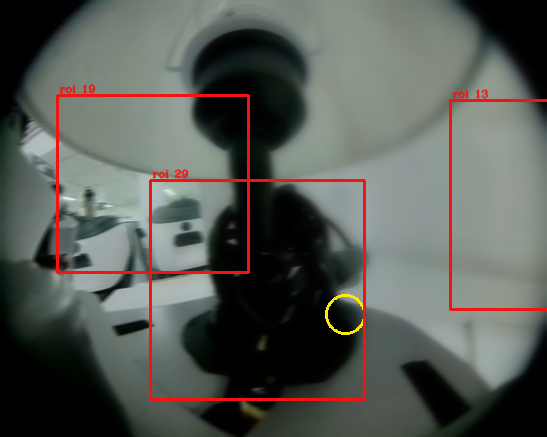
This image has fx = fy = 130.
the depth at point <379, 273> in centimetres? 16.8cm
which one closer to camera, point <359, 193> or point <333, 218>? Point <359, 193>
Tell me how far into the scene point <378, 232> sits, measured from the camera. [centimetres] 18.0cm
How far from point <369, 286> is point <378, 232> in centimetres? 9.4cm
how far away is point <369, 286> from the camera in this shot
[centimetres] 17.8cm
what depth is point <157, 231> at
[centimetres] 59.4cm
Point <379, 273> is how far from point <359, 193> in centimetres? 14.0cm
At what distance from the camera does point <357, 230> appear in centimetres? 21.2cm
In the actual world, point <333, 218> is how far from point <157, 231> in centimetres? 86.8cm
